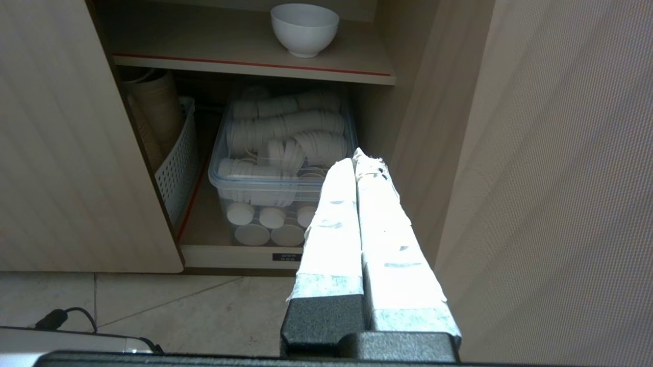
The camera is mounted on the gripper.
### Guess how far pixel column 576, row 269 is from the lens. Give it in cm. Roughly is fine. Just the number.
22

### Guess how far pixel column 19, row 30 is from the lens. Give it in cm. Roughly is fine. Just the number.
37

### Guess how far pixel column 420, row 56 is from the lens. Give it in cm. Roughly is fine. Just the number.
45

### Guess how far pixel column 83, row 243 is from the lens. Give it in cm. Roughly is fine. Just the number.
65

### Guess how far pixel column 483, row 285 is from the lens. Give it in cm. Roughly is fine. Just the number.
32

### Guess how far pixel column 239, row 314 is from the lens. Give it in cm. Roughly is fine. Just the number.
74

